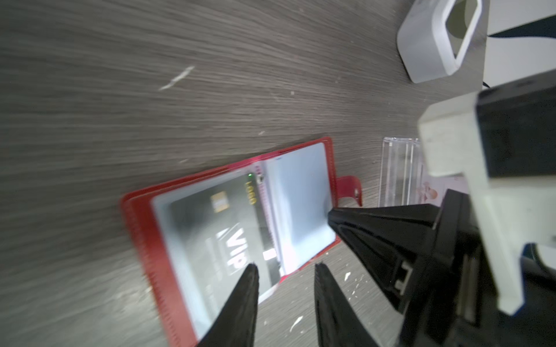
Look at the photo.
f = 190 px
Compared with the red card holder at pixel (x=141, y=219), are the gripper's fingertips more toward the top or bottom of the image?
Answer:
bottom
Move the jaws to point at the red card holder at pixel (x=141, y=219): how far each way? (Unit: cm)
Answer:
7.5 to the left, 1.8 up
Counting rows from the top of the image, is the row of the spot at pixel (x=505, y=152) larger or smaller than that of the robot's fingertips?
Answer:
smaller
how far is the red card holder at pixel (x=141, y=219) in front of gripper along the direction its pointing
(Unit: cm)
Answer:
2.0
